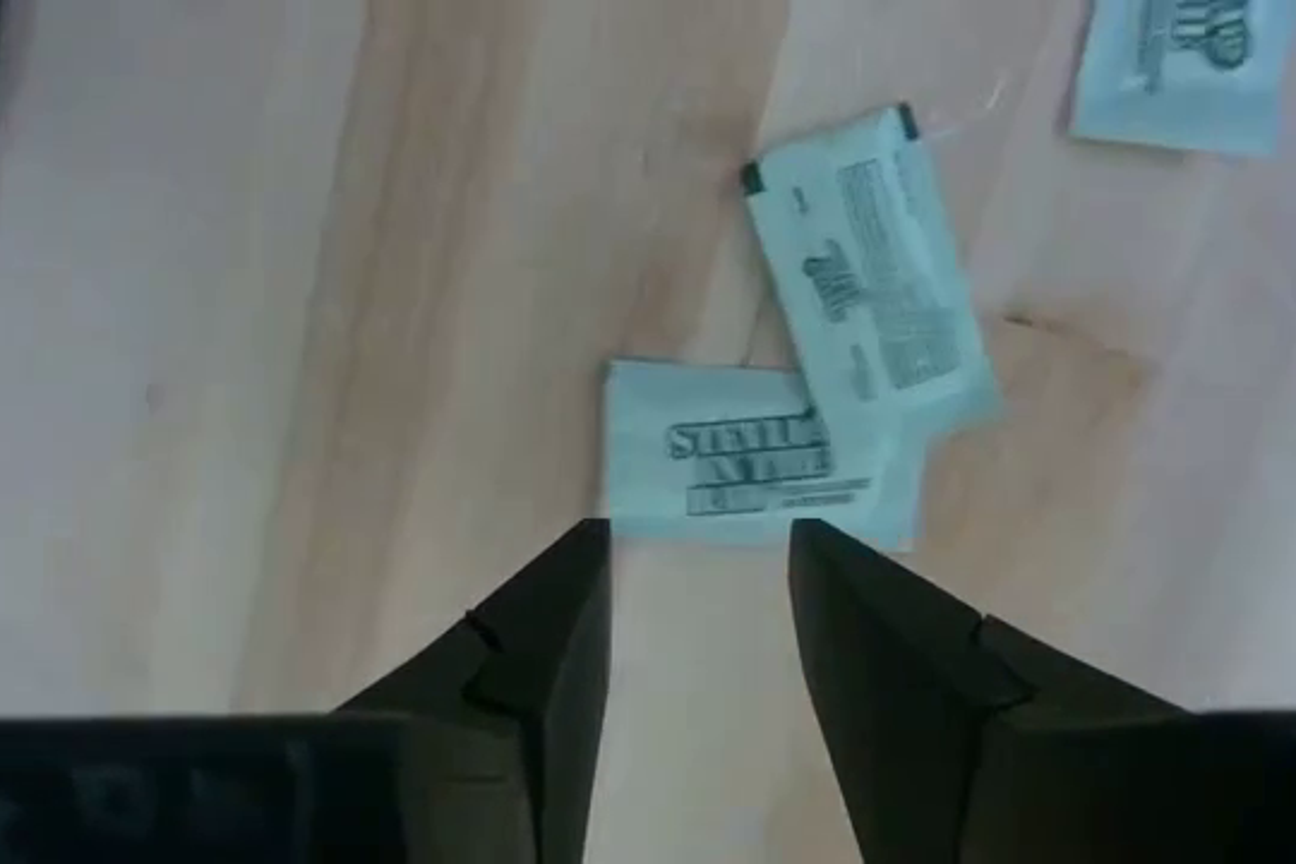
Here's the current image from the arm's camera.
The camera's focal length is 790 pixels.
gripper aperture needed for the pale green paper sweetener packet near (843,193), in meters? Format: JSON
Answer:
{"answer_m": 0.034}
